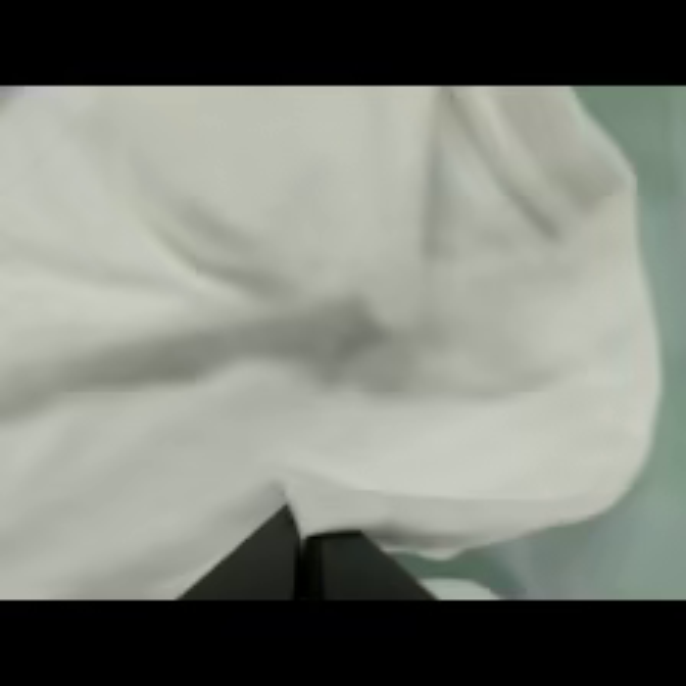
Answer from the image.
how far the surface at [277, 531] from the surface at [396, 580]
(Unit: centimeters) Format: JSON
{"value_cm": 3.7}
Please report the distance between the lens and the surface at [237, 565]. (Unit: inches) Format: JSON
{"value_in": 5.8}
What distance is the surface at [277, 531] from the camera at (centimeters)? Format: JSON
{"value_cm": 16.7}
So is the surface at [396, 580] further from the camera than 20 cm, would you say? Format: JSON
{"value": false}
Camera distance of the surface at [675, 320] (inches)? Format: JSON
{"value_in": 8.6}
